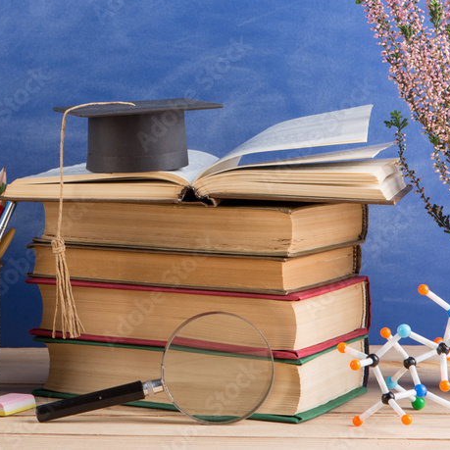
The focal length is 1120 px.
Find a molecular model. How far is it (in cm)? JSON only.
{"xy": [442, 357], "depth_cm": 77.6}
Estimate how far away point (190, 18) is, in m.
1.02
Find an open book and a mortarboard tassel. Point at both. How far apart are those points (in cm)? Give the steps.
Open book: at (245, 173), depth ≈ 76.7 cm
Mortarboard tassel: at (61, 256), depth ≈ 81.6 cm
Gap in the image plane ≈ 14.2 cm
Depth gap = 81.6 − 76.7 = 4.9 cm
Total distance = √(gap in the image plane² + depth gap²) = √(14.2² + 4.9²) = 15.0 cm
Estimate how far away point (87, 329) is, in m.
0.83
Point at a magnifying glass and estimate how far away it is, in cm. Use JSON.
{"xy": [196, 375], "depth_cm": 76.8}
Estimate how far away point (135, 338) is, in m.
0.81
